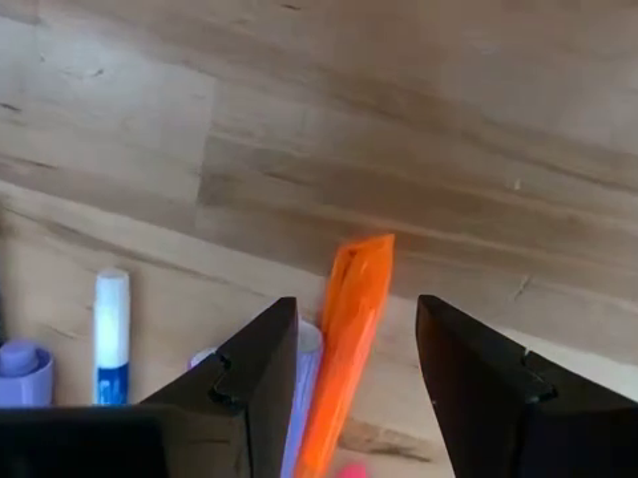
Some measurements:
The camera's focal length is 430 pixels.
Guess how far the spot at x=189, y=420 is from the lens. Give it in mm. 41 mm.
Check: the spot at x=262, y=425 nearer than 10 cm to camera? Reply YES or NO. YES.
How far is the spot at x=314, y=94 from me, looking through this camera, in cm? 10.8 cm.
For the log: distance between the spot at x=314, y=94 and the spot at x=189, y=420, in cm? 8.6 cm.
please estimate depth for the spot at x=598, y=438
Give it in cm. 4.6 cm.
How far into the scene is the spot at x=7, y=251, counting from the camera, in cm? 13.0 cm.
